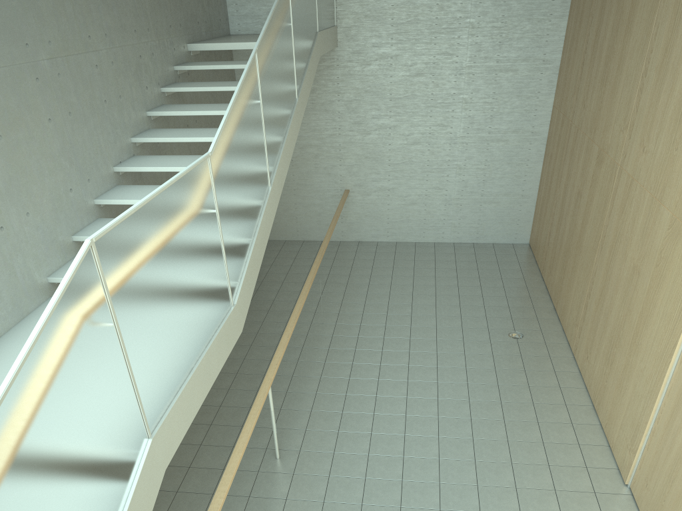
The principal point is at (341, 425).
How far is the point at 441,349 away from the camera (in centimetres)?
675

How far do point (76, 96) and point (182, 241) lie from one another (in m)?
2.61

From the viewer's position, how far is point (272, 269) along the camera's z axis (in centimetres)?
890

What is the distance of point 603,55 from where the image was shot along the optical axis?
19.8ft

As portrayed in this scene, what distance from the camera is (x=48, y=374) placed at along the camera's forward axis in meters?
2.04

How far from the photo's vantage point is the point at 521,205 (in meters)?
9.12

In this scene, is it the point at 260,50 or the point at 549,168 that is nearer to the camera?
the point at 260,50

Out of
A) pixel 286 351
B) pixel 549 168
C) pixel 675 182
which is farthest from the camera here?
pixel 549 168

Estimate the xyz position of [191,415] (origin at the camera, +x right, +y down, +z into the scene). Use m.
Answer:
(-0.89, -0.05, 3.35)

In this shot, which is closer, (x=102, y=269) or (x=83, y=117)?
(x=102, y=269)

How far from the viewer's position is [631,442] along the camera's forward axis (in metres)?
4.72

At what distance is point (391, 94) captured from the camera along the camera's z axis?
840 centimetres

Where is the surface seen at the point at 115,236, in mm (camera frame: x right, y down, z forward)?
(-971, -811, 2437)

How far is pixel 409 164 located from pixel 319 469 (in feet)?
19.9

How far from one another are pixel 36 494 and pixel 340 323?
570cm

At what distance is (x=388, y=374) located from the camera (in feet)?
20.8

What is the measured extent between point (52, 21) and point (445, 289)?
542cm

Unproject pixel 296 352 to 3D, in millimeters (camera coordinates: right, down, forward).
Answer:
(-531, -861, 6784)

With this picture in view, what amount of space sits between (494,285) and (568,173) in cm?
168

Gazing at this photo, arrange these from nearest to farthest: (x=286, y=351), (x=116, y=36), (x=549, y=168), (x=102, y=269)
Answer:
1. (x=102, y=269)
2. (x=116, y=36)
3. (x=286, y=351)
4. (x=549, y=168)

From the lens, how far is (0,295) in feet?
12.8

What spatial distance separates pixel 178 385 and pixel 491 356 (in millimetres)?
4354

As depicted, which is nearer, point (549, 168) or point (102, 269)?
point (102, 269)
